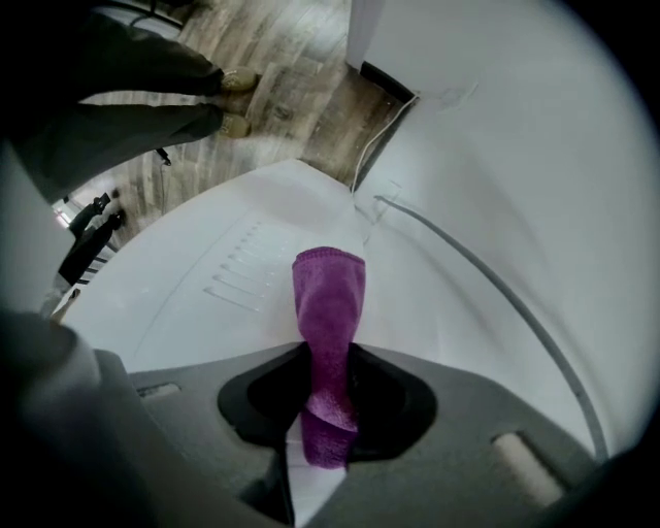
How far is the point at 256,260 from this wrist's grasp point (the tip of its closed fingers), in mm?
99

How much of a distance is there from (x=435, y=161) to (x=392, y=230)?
0.13m

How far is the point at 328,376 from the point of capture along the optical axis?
93 millimetres

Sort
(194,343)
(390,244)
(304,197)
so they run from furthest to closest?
(304,197)
(390,244)
(194,343)

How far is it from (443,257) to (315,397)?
162 mm

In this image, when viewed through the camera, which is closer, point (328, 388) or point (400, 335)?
point (328, 388)

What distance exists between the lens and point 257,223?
0.19m

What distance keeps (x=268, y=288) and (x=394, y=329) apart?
0.428 feet

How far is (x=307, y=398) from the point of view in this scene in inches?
3.52

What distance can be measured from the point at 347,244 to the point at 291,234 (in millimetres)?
101

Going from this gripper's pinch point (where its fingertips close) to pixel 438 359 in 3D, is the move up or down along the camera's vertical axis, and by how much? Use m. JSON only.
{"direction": "down", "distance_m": 0.022}

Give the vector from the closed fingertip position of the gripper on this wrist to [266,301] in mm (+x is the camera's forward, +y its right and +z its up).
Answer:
(21, -49, 18)

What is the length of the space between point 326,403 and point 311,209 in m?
0.29

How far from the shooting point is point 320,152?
0.56 metres

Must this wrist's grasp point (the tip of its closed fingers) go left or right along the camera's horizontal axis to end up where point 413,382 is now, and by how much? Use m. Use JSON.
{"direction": "right", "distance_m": 0.041}

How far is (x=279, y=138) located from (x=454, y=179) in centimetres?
66.3

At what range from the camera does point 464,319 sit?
0.09 m

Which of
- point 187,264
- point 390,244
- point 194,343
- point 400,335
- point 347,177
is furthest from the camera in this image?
point 347,177

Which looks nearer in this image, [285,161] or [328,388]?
[328,388]

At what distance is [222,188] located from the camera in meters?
0.20

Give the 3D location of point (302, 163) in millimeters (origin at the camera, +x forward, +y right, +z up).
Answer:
(558, -112, 394)

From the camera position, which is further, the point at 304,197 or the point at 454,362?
the point at 304,197

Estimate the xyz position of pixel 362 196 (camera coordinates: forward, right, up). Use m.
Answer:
(0.449, 0.097, 0.199)

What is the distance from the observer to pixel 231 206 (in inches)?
7.28

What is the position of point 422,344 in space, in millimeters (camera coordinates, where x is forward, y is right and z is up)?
(112, 78, -71)

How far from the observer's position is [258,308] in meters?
0.12

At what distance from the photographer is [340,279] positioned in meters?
0.10
